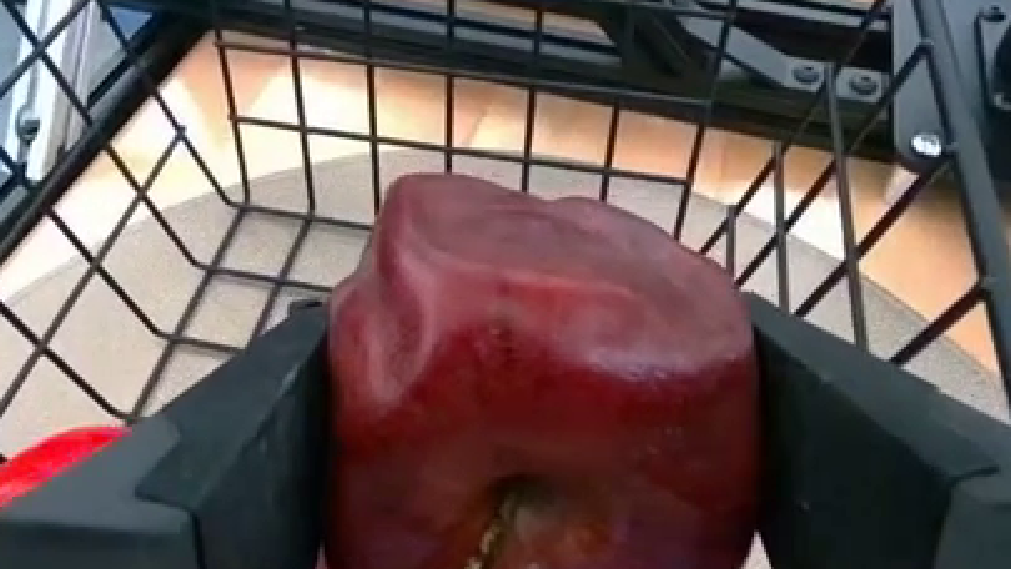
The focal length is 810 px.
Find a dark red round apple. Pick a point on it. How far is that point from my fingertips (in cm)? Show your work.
Where the fingertips would meet: at (528, 342), depth ≈ 10.9 cm
Dark red round apple: at (542, 358), depth ≈ 8.3 cm
Ahead = object depth - fingertip depth = 8.3 - 10.9 = -2.6 cm
Right of the fingertips ≈ -0.1 cm
Down from the fingertips ≈ -0.3 cm
Total distance = √(ahead² + right² + down²) = √((-2.6)² + (-0.1)² + (-0.3)²) = 2.6 cm
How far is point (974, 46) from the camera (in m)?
0.305
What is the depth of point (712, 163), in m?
0.306
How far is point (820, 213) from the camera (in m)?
0.285
